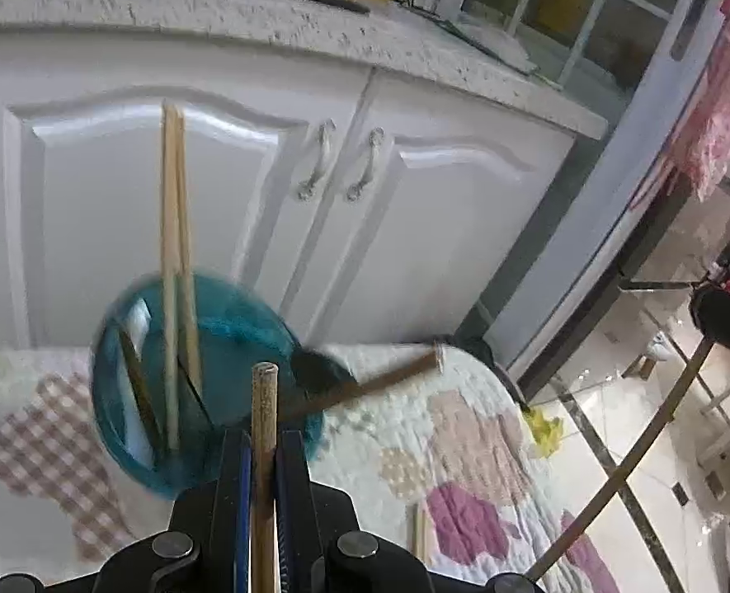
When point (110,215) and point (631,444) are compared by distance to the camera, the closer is point (110,215).
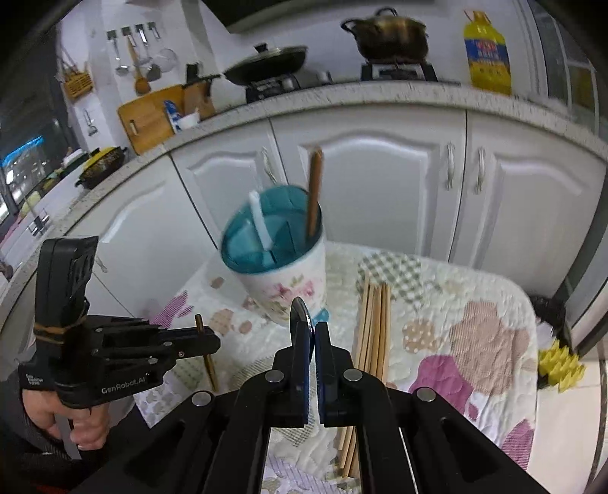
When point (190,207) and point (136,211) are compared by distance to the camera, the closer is point (136,211).
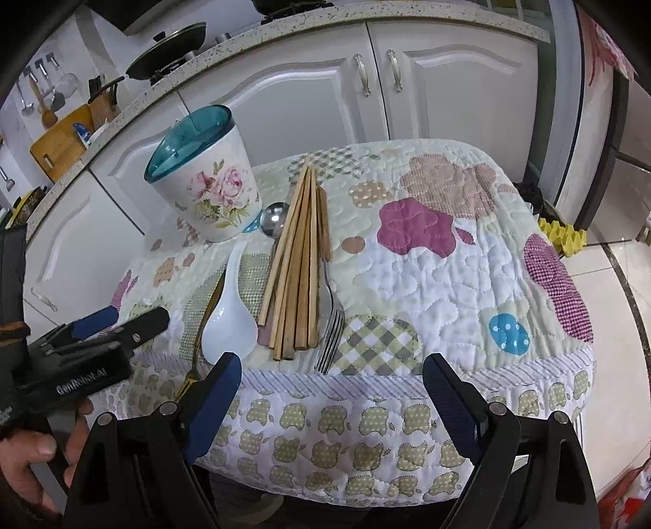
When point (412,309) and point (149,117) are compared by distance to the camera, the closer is point (412,309).
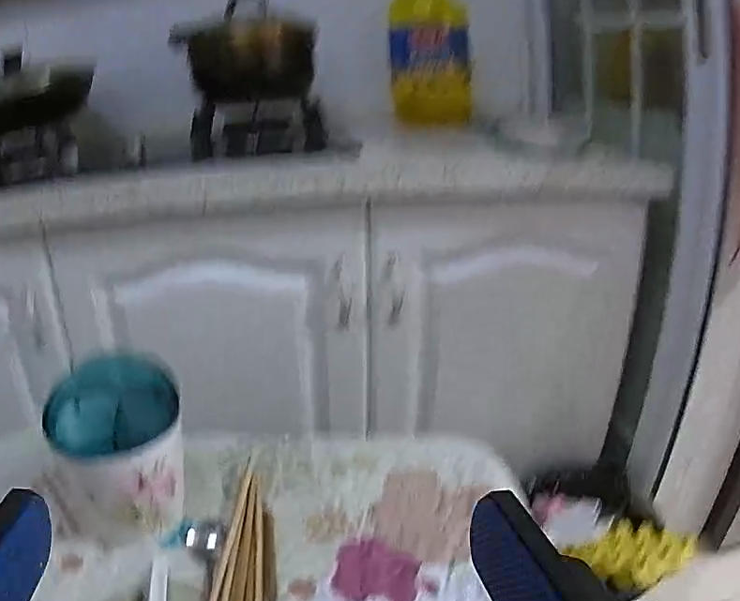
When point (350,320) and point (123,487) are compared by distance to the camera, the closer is point (123,487).
